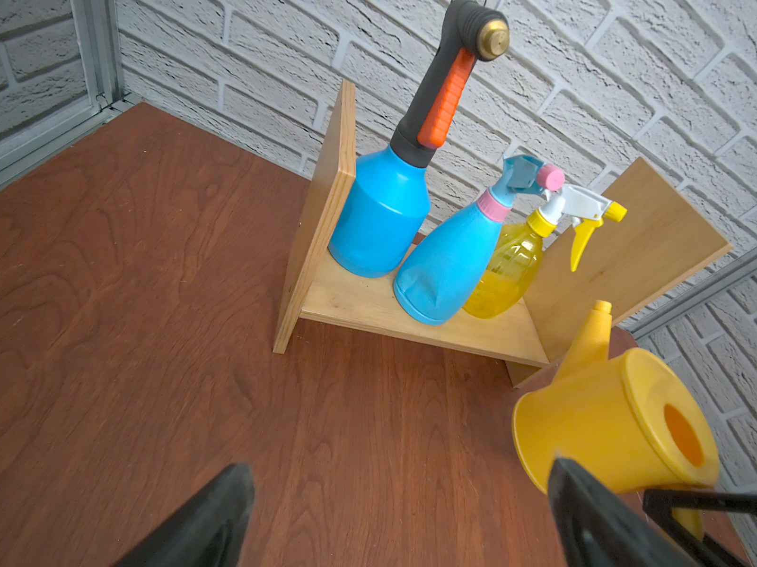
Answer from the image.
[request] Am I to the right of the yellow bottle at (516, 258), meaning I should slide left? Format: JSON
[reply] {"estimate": false}
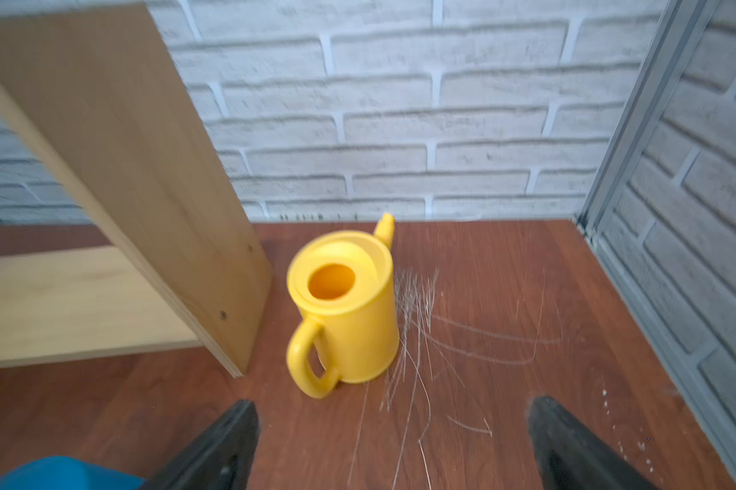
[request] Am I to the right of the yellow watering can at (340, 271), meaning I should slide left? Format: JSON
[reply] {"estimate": true}
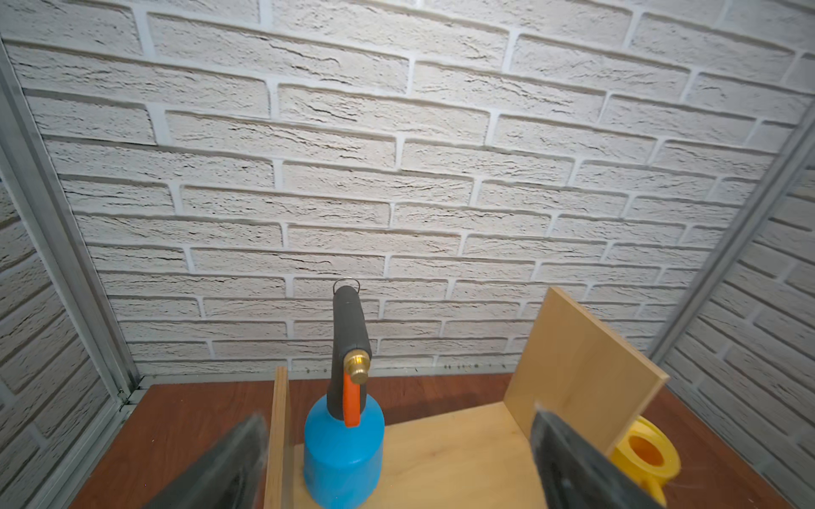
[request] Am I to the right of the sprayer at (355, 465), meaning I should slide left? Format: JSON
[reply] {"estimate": true}
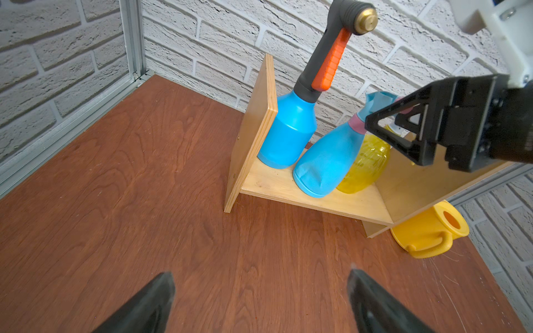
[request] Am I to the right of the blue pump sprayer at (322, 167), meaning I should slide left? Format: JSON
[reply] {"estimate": false}
